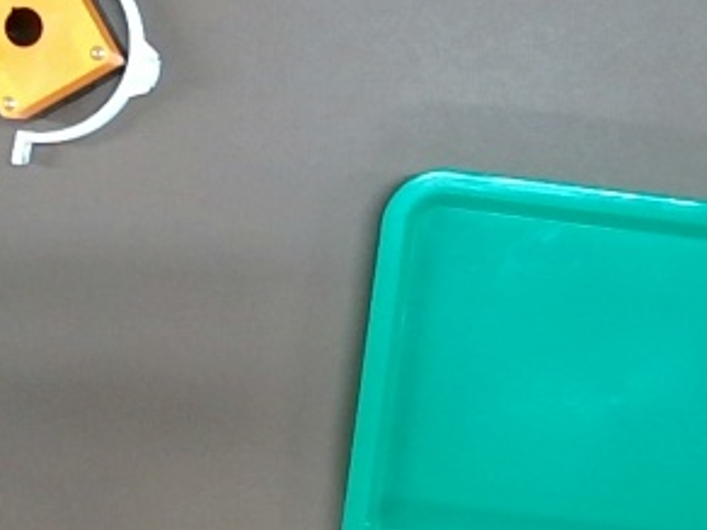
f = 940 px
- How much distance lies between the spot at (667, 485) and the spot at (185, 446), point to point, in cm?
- 31.0 centimeters.
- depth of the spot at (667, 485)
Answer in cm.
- 60.9 centimeters.
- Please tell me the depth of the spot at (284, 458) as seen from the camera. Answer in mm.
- 604 millimeters.
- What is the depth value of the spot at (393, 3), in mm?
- 567 millimeters.
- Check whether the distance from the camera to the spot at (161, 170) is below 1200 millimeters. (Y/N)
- Y.
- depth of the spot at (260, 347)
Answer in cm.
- 59.4 centimeters.
